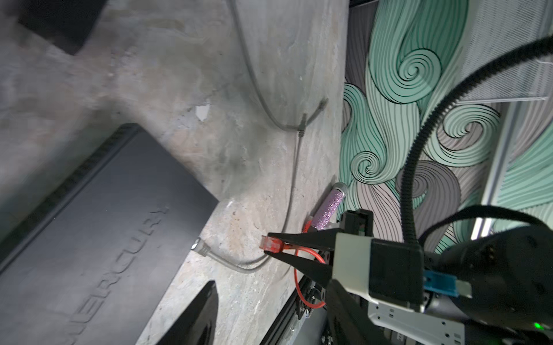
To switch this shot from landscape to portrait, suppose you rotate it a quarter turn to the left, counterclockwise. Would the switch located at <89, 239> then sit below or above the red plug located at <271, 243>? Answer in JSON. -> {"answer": "below"}
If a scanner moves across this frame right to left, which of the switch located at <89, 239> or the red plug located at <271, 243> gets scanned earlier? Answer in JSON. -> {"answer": "the red plug"}
